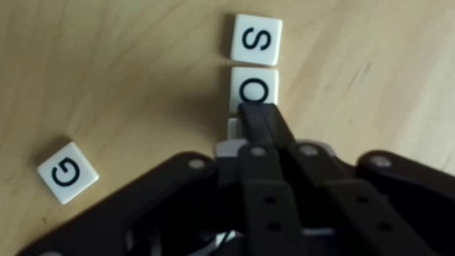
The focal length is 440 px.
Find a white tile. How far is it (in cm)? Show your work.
Position in the image: (67, 172)
Endpoints: (54, 154), (82, 191)
Size in pixels = √((82 − 54)² + (191 − 154)²) = 46 px
Actual size ≈ 1.8 cm
Depth = focal length × actual size / size in pixels = 440 × 1.8 / 46 = 17.2 cm
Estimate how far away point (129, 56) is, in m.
0.179
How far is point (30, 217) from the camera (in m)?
0.181
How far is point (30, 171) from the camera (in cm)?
18.1
